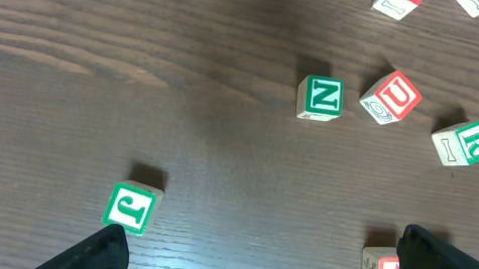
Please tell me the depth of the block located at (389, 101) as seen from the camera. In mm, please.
about 257 millimetres
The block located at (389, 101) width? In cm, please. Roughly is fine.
about 4 centimetres
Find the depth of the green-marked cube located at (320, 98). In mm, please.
about 250 millimetres
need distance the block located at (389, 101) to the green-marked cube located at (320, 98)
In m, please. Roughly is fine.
about 0.06 metres
